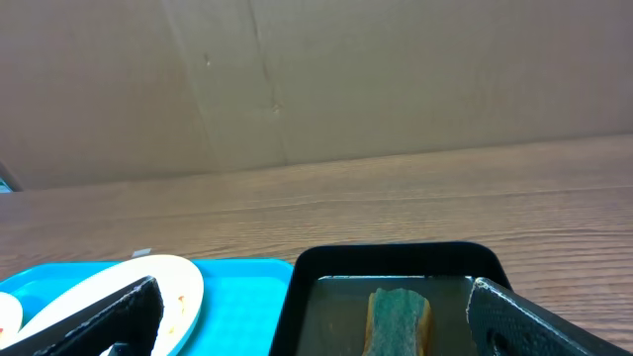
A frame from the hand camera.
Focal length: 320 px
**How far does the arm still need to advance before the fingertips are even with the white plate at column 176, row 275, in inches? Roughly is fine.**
9 in

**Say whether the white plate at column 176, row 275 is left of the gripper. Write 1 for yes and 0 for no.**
1

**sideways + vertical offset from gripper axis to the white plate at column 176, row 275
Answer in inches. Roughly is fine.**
left: 6 in, down: 7 in

